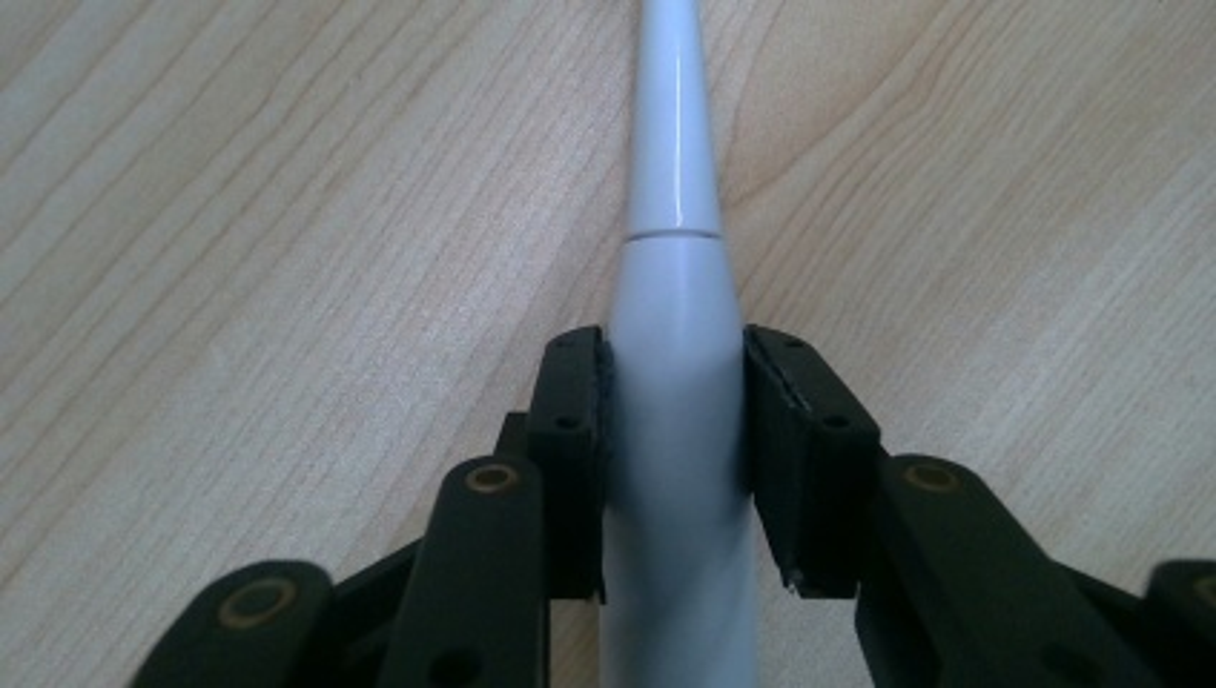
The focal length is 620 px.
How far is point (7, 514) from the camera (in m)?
0.11
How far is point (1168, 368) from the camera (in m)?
0.12
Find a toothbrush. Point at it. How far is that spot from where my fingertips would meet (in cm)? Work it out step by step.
Where the fingertips would meet: at (661, 385), depth ~ 11.4 cm
Toothbrush: at (675, 376), depth ~ 8.7 cm
Ahead = object depth - fingertip depth = 8.7 - 11.4 = -2.7 cm
Right of the fingertips ~ 0.0 cm
Down from the fingertips ~ -0.3 cm
Distance = sqrt(ahead**2 + right**2 + down**2) = sqrt((-2.7)**2 + 0.0**2 + (-0.3)**2) = 2.7 cm
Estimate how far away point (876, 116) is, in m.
0.12
